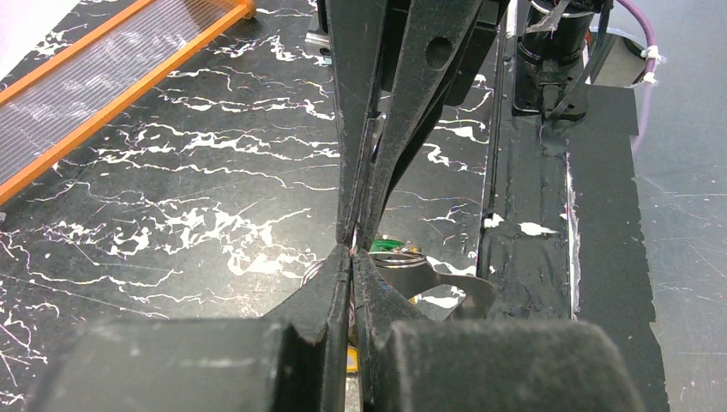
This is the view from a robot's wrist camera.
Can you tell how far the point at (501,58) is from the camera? Approx. 426mm
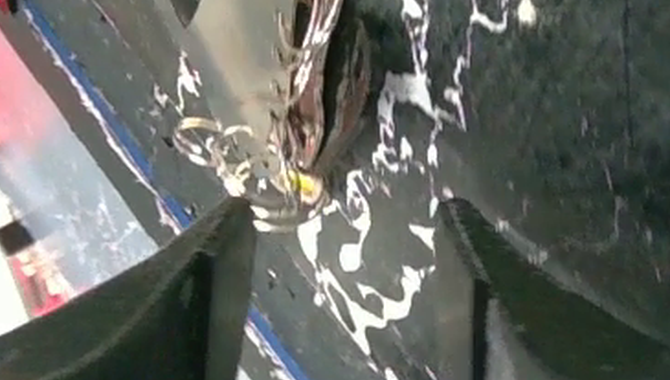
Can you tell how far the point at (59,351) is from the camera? Approx. 79mm
